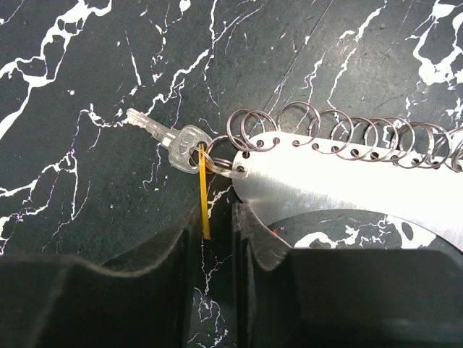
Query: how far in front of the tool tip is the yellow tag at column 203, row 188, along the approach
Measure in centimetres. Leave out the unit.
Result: 1.1
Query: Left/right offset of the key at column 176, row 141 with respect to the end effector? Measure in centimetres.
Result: left 2.2
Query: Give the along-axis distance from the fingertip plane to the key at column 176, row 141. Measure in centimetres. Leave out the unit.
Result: 3.4
